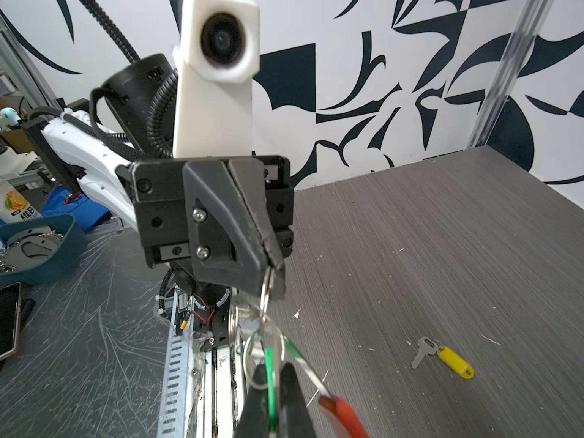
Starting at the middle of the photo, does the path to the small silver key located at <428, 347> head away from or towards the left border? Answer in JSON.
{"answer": "away from"}
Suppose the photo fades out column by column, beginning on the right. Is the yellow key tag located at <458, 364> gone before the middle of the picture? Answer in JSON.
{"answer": "yes"}
